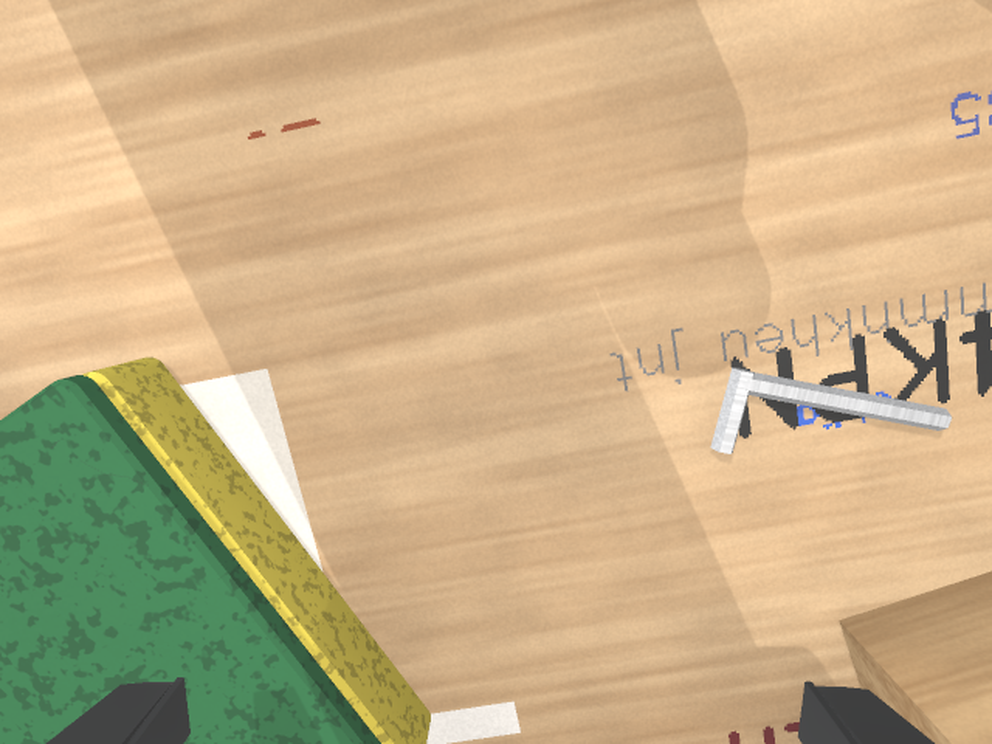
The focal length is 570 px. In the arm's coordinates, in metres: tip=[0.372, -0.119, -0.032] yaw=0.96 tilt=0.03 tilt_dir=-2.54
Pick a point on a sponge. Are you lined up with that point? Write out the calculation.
Sponge: at (169, 580)
Going straight down, the gripper lands at: (500, 552)
Error right in the image ~ -0.060 m
Error up in the image ~ 0.008 m, after correcting for the viewing angle (in raw pixels, the point is below the landing spot)
Image right, in the arm's axes = (cos(yaw), sin(yaw)) = (cos(0.96), sin(0.96)) = (0.574, 0.819)
Image up, in the arm's axes = (-sin(yaw), cos(yaw)) = (-0.819, 0.574)
Move = error right * image right + error up * image up = -0.060 * (0.574, 0.819) + 0.008 * (-0.819, 0.574) = (-0.041, -0.045) m
New position = tip + move = (0.372, -0.119) + (-0.041, -0.045) = (0.331, -0.164) m
Distance to move = sqrt((-0.041)**2 + (-0.045)**2) = 0.061 m
Lined up (within 0.02 m)? 0.061 >= 0.02, so no
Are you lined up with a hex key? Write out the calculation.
Hex key: at (814, 399)
Going straight down, the gripper lands at: (500, 552)
Error right in the image ~ 0.065 m
Error up in the image ~ 0.039 m
Image right, in the arm's axes = (cos(yaw), sin(yaw)) = (cos(0.96), sin(0.96)) = (0.574, 0.819)
Image up, in the arm's axes = (-sin(yaw), cos(yaw)) = (-0.819, 0.574)
Move = error right * image right + error up * image up = 0.065 * (0.574, 0.819) + 0.039 * (-0.819, 0.574) = (0.005, 0.076) m
New position = tip + move = (0.372, -0.119) + (0.005, 0.076) = (0.377, -0.043) m
Distance to move = sqrt(0.005**2 + 0.076**2) = 0.076 m
Lined up (within 0.02 m)? 0.076 >= 0.02, so no
